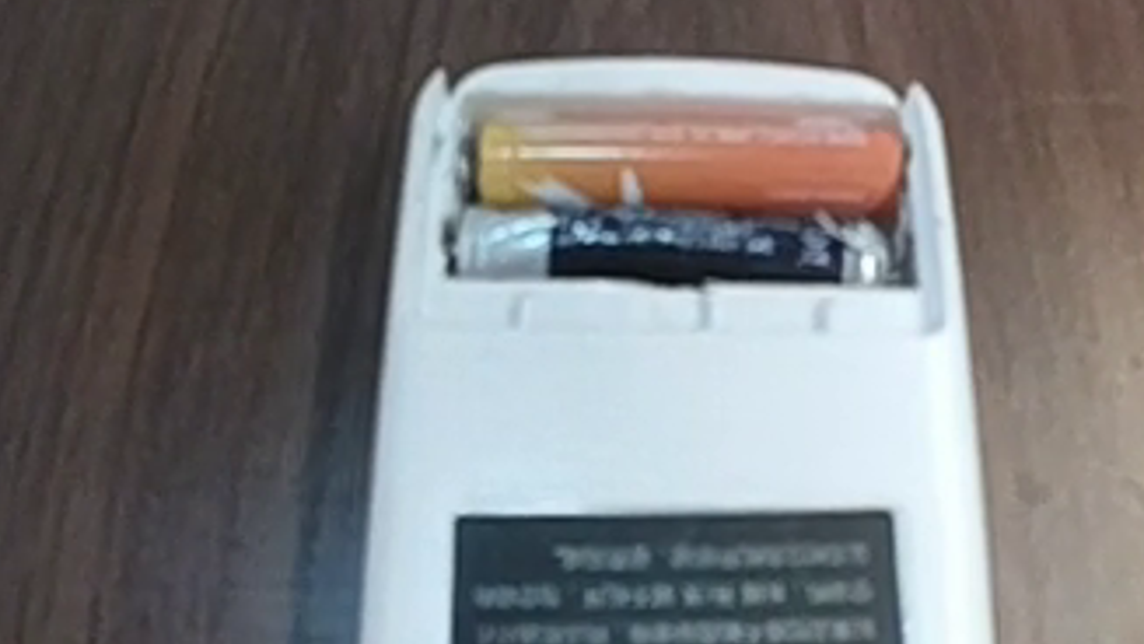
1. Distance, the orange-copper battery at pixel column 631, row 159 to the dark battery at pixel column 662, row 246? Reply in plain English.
Estimated: 1.0 centimeters.
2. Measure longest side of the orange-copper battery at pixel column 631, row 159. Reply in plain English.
4.2 centimeters, roughly.
